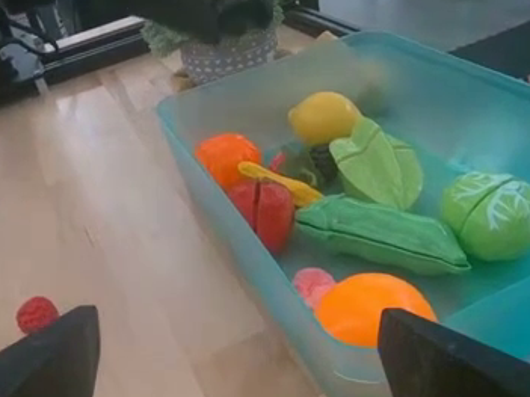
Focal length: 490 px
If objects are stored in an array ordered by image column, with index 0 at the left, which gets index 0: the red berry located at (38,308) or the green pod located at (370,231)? The red berry
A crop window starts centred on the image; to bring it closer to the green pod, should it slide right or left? Right
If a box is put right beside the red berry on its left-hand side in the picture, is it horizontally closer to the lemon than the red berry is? No
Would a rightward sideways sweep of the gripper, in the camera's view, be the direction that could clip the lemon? Yes
